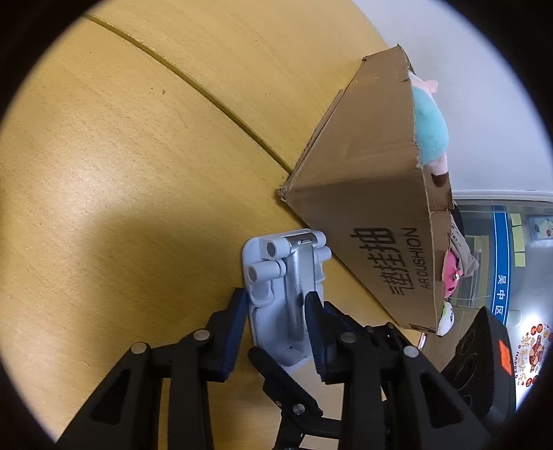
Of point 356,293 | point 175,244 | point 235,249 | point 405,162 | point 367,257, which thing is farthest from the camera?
point 356,293

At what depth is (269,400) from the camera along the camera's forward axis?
0.440ft

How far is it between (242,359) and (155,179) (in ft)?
0.380

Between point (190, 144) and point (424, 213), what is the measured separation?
0.389ft

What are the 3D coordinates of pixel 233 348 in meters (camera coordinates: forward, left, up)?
(0.077, 0.018, -0.045)

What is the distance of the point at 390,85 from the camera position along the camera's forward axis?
0.401ft

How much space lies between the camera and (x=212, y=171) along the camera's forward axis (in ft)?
0.344

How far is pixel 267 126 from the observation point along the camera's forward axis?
0.406 feet

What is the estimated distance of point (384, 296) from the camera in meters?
0.198

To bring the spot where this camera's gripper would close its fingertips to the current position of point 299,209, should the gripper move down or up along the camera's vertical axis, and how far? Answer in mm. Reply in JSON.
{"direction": "up", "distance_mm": 53}

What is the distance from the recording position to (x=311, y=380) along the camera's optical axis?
167 mm

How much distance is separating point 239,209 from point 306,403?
112mm

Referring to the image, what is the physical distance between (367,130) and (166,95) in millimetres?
114

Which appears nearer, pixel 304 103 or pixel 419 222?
pixel 419 222

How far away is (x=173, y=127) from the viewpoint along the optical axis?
8.8 centimetres

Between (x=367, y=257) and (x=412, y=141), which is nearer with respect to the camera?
(x=412, y=141)

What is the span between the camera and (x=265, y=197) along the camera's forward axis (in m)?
0.127

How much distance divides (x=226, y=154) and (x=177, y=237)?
0.171 feet

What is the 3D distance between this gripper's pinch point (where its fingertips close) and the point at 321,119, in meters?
0.144

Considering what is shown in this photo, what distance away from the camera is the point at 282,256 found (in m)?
0.114

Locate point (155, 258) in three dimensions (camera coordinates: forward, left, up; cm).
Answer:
(8.8, 5.7, -0.9)

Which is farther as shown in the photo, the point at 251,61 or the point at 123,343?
the point at 251,61

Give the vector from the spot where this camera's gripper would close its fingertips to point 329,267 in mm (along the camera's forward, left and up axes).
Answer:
(42, -44, 10)

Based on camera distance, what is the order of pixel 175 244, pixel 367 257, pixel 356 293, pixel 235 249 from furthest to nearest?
pixel 356 293 > pixel 367 257 > pixel 235 249 > pixel 175 244

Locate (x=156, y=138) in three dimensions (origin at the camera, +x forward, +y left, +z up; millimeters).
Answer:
(83, 58, 48)

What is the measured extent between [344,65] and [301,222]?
0.727 ft

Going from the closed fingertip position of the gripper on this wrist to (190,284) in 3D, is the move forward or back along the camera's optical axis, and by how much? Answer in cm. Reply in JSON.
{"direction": "back", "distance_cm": 3.1}
